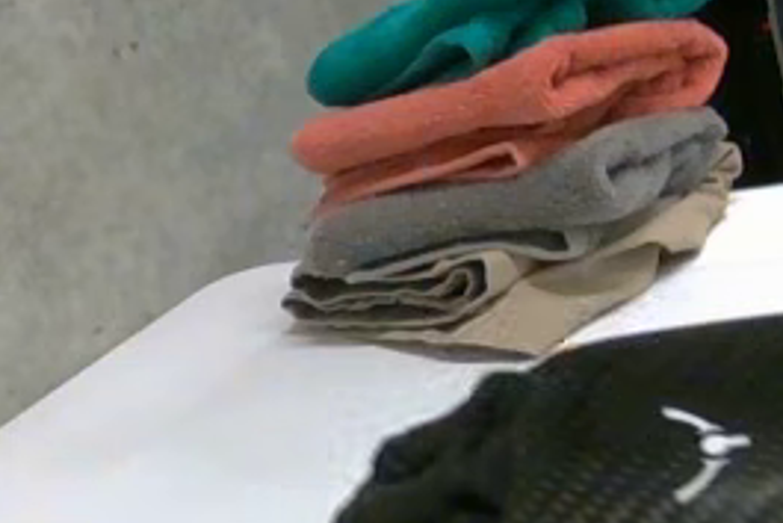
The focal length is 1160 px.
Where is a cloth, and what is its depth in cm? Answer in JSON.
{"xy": [527, 107], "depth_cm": 58.5}
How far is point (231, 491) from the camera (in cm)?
57.0
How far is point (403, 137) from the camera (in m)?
0.654
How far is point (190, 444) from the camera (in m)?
0.650
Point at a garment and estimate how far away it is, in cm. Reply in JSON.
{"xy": [639, 161], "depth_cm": 60.8}
